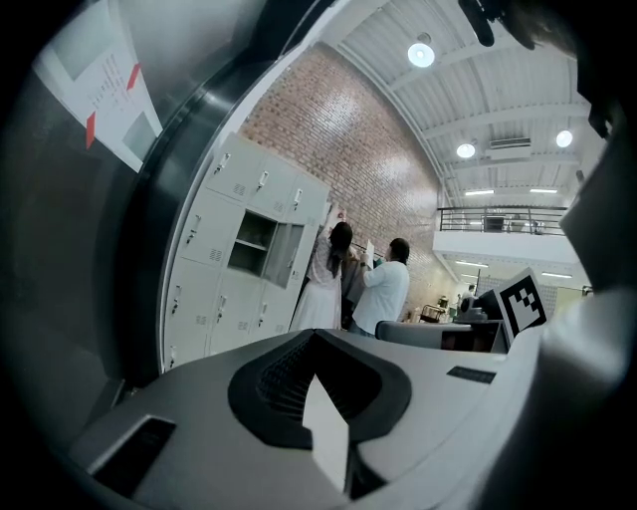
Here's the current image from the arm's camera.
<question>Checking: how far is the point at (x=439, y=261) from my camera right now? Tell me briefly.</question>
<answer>497.7 cm, roughly.</answer>
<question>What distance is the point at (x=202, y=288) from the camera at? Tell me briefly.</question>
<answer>78.4 cm from the camera.</answer>
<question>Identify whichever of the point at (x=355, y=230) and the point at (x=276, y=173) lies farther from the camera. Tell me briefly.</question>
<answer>The point at (x=355, y=230) is further.</answer>
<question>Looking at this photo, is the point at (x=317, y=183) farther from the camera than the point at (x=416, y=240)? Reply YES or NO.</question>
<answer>NO</answer>
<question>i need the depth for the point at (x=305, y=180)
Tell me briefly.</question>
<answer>Maybe 110.9 cm.</answer>
